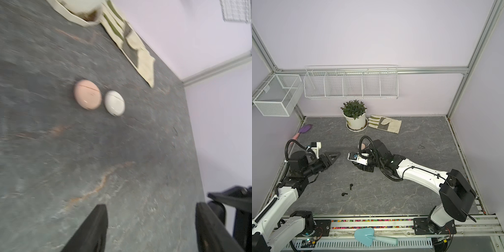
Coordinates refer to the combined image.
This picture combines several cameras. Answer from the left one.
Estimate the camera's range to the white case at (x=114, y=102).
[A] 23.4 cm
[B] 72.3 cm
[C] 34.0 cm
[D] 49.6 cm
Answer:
C
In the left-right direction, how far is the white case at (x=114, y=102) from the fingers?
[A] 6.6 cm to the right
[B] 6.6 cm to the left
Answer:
B
